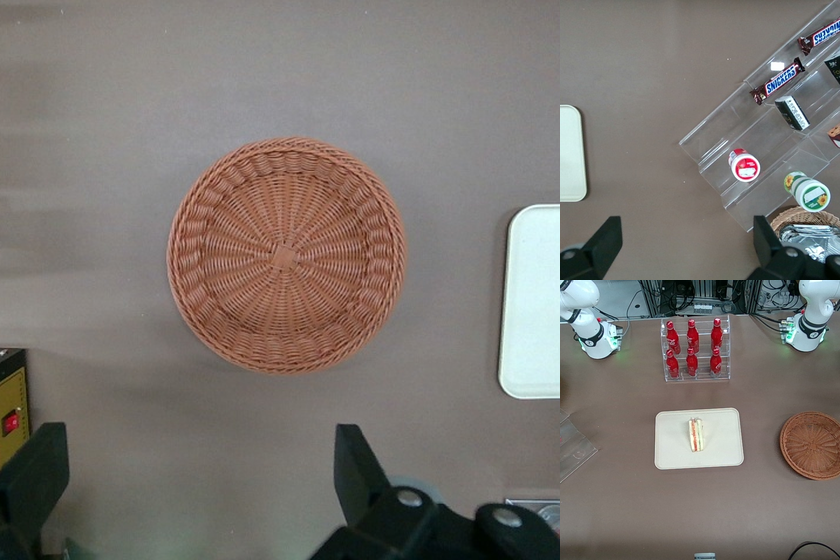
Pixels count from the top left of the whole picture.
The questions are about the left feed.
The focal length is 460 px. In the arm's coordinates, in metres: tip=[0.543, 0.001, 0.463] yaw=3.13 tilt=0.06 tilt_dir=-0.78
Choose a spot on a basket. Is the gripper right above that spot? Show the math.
Basket: pixel (285, 252)
Where the gripper would land: (242, 282)
Gap right in the picture: about 0.057 m
Gap up in the picture: about 0.040 m
Picture right, in the arm's axes = (cos(yaw), sin(yaw)) = (cos(3.13), sin(3.13)) = (-1.000, 0.012)
Picture up, in the arm's axes = (-sin(yaw), cos(yaw)) = (-0.012, -1.000)
Move = gap right * picture right + gap up * picture up = 0.057 * (-1.000, 0.012) + 0.040 * (-0.012, -1.000) = (-0.057, -0.039) m
New position = tip + move = (0.543, 0.001) + (-0.057, -0.039) = (0.486, -0.038) m
Length of the move = sqrt((-0.057)^2 + (-0.039)^2) = 0.069 m
Lined up (within 0.02 m)? 0.069 >= 0.02, so no
